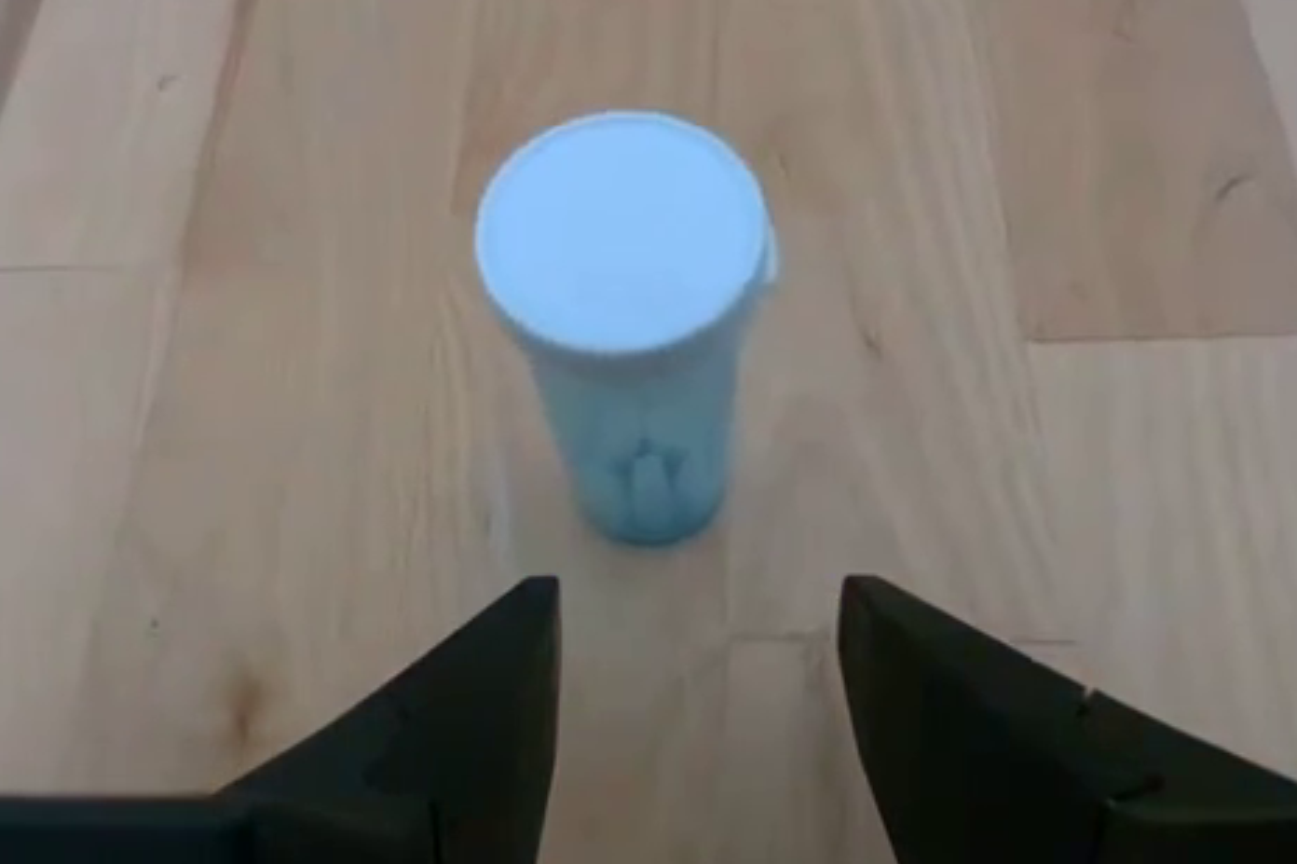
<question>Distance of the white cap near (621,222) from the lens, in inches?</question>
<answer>around 3.1 inches</answer>
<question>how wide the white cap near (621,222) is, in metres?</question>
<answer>around 0.026 metres</answer>
